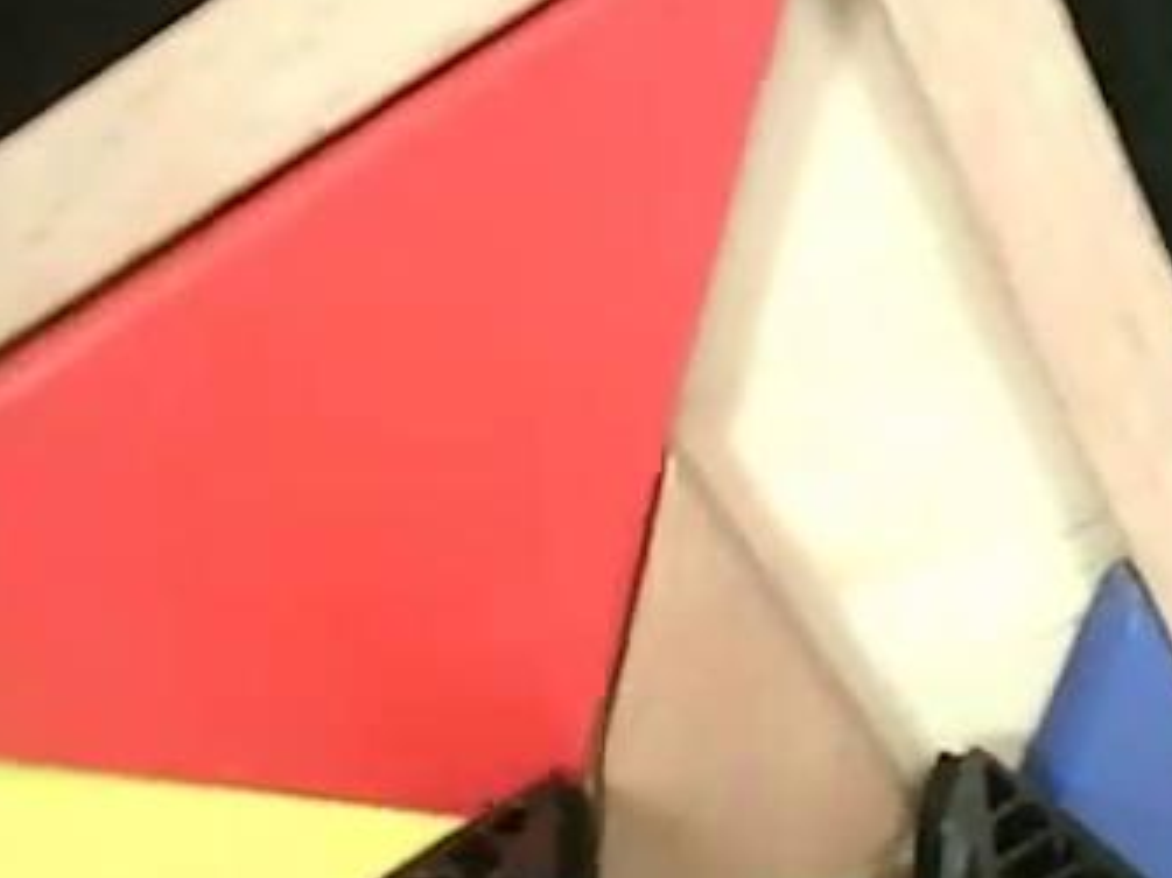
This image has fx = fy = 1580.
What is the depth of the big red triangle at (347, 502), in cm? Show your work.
Physical size ~ 4.8 cm
Endpoints: (179, 243), (528, 780)
Apparent size = sqrt((528 - 179)**2 + (780 - 243)**2) = 640 px
Depth = focal length * physical size / apparent size = 1580 * 4.8 / 640 = 11.8 cm
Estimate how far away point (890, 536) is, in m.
0.121
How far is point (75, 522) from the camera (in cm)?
11.5
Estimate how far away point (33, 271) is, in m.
0.107
